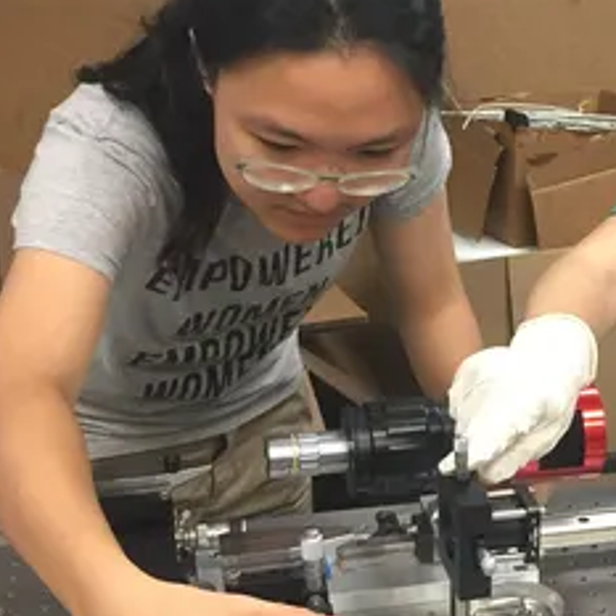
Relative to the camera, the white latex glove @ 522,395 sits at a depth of 126 cm.
